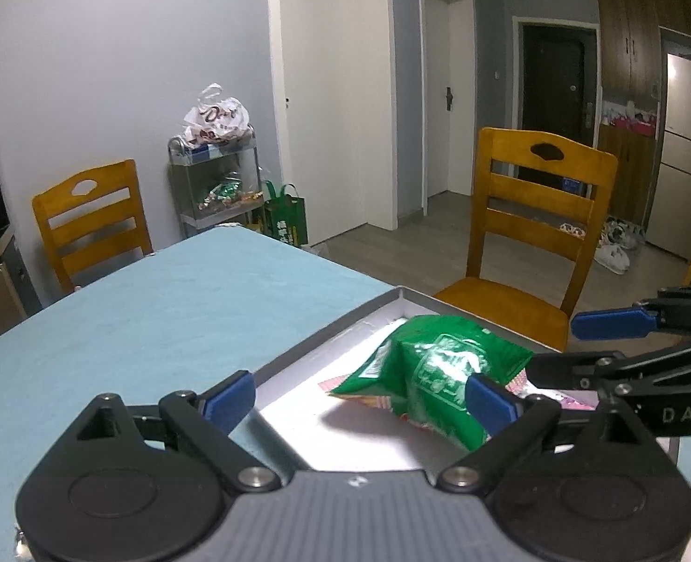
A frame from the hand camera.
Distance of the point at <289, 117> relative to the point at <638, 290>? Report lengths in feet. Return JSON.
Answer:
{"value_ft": 7.8}
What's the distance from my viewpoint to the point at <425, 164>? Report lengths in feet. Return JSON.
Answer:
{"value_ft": 8.2}
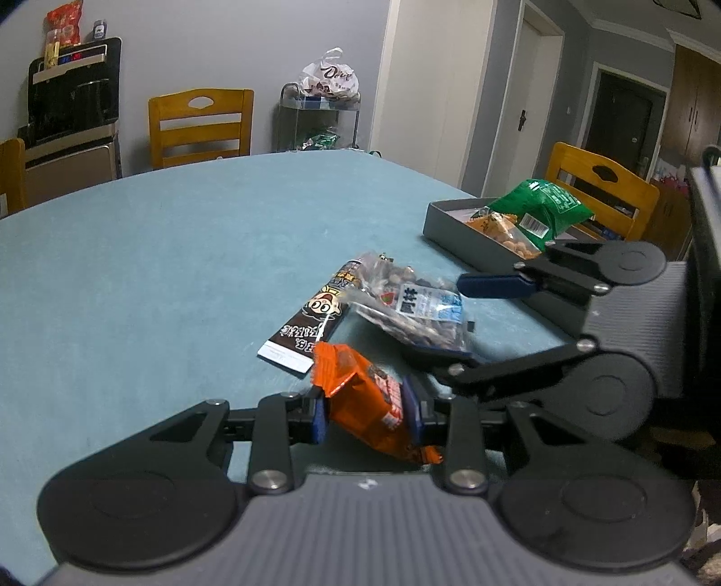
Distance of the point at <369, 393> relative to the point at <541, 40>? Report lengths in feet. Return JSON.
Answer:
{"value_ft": 12.4}
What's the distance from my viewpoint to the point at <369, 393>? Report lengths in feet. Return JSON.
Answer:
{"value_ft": 0.4}
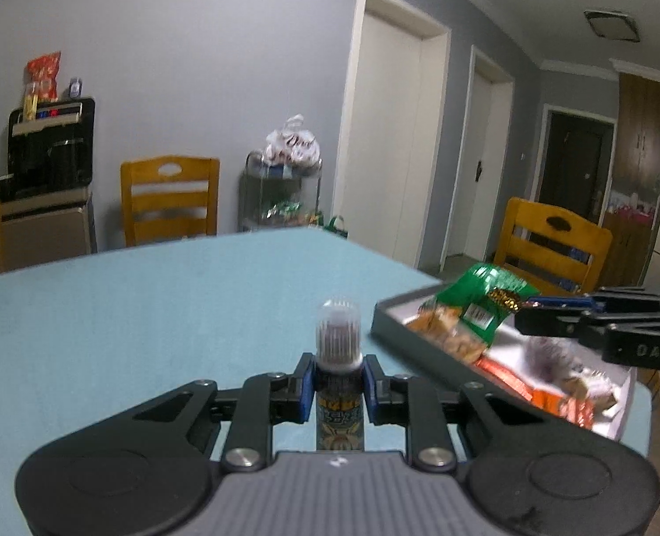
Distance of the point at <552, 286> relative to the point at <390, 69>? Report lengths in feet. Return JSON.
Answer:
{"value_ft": 5.8}
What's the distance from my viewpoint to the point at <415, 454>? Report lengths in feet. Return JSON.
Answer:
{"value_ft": 0.2}
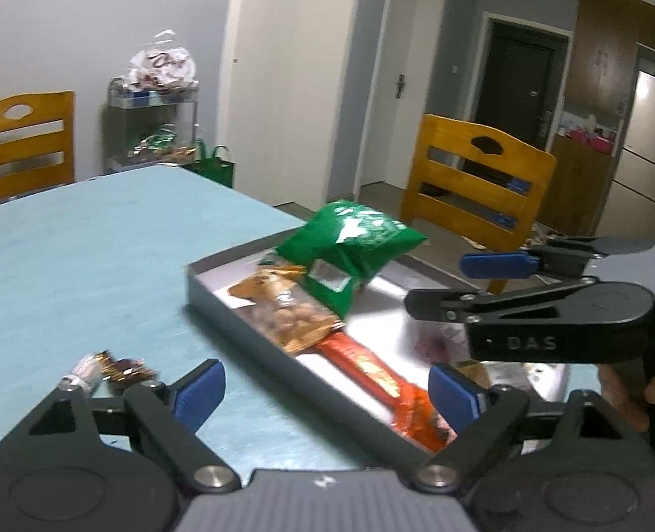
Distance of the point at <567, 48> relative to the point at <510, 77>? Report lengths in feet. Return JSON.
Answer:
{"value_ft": 2.4}
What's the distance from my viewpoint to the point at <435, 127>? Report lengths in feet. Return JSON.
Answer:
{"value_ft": 3.4}
